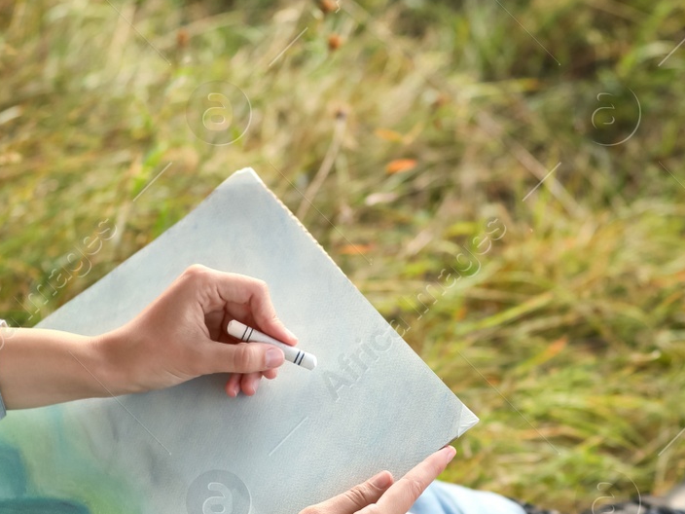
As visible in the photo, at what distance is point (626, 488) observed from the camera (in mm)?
1958

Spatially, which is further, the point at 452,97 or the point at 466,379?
the point at 452,97

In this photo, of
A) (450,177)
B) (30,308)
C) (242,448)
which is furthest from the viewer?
(450,177)

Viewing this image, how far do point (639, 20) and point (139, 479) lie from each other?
72.8 inches

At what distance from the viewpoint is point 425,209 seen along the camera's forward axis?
2407mm

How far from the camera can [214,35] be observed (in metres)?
2.52

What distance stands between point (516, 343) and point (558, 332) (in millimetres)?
141

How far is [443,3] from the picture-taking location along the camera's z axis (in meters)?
2.78

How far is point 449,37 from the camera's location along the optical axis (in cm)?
260

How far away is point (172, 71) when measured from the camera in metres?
2.17

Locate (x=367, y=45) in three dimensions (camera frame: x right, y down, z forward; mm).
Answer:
(55, -454, 2603)

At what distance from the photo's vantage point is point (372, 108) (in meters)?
2.41

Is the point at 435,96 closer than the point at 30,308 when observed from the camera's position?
No

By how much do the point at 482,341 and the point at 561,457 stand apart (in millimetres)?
315

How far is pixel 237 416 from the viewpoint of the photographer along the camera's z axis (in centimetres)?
126

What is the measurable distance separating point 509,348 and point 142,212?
0.69 metres

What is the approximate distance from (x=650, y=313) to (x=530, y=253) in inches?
10.0

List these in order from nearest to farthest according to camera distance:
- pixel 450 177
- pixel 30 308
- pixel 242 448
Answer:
1. pixel 242 448
2. pixel 30 308
3. pixel 450 177

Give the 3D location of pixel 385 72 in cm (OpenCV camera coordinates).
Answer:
(9, -39, 254)

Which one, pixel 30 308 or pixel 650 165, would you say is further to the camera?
pixel 650 165

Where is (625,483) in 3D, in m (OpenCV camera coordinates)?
(0.47, 0.38, 1.97)

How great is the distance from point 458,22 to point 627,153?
1.53ft

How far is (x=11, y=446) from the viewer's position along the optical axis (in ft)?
4.28
